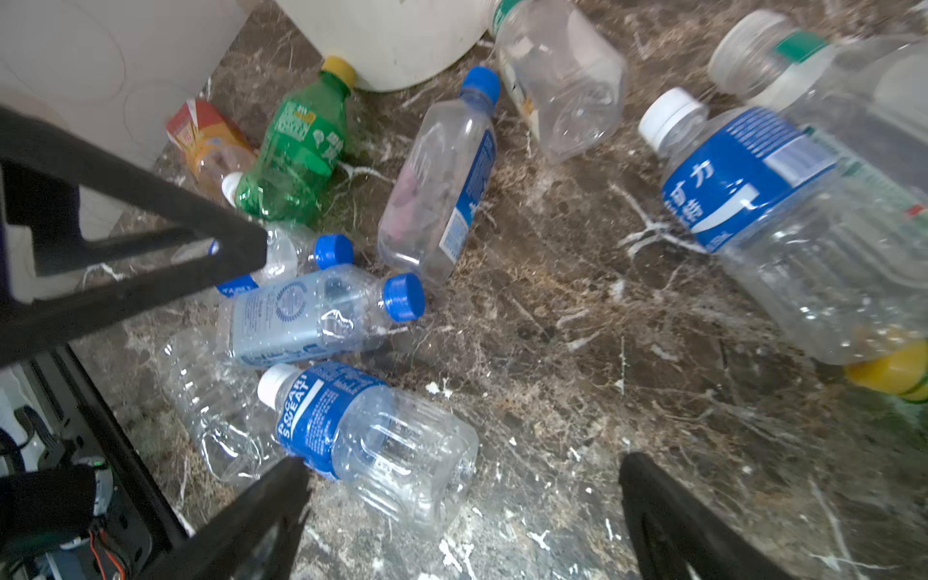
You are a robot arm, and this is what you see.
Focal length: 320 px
Which is narrower when measured in real life, the blue wrap label @ (759, 160) or the blue cap @ (404, 295)? Return JSON. -> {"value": "blue cap"}
In this image, would the blue cap @ (404, 295) be right or left of the blue wrap label @ (759, 160)? Return JSON. -> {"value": "left"}
is the blue wrap label @ (759, 160) down or up from the blue cap @ (404, 295) in the photo? one word answer
Return JSON. -> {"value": "up"}
